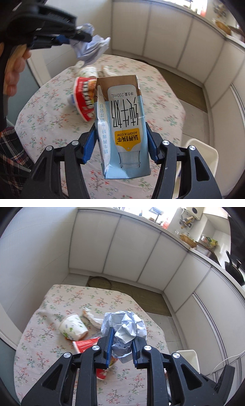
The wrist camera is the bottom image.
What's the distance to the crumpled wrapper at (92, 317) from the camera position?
12.7 inches

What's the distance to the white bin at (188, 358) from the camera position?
16.6 inches

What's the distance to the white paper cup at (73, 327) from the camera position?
10.1 inches

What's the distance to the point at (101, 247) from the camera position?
29.0 inches

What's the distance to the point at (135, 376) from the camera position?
10.0 inches

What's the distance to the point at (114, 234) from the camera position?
25.7 inches

